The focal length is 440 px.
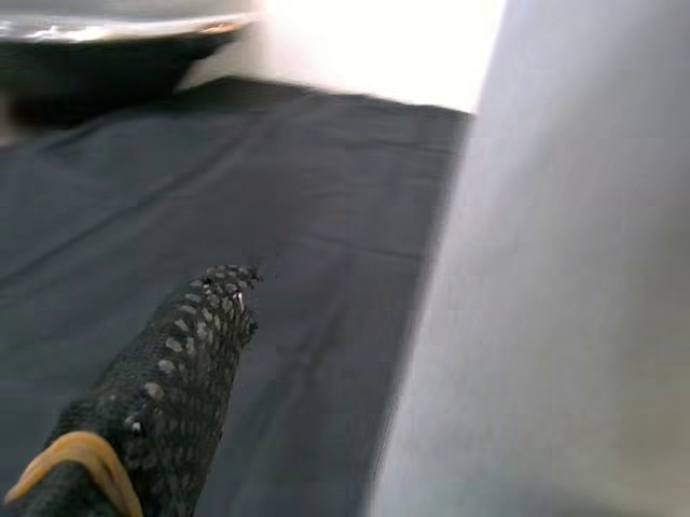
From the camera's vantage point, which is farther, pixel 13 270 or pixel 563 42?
pixel 13 270

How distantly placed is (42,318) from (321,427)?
0.189m

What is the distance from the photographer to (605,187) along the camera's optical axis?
7.9 centimetres

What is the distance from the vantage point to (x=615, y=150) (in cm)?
7.8

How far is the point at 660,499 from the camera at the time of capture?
62 mm

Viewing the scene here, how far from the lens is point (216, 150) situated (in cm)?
48.4

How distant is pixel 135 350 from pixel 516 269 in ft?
0.185

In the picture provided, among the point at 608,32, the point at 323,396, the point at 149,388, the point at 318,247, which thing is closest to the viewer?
the point at 149,388

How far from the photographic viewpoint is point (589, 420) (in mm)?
61

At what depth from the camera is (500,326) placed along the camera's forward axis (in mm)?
63

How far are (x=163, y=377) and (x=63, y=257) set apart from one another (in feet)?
1.038

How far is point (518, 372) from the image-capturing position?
63 mm

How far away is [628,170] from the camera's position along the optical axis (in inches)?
3.03

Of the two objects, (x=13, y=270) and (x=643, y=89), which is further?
(x=13, y=270)

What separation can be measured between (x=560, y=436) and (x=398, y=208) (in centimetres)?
36.1

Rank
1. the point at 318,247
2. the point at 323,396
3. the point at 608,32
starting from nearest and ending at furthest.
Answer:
1. the point at 608,32
2. the point at 323,396
3. the point at 318,247

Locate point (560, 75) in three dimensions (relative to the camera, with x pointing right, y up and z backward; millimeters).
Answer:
(41, 34, -83)

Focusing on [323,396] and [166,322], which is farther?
[323,396]

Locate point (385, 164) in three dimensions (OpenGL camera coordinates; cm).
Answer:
(4.5, 10.2, -49.1)

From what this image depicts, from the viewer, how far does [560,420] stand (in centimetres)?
6.2

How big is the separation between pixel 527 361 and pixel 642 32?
0.199 feet

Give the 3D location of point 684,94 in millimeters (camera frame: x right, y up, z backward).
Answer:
(56, 27, -72)

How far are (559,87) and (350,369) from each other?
0.670 ft
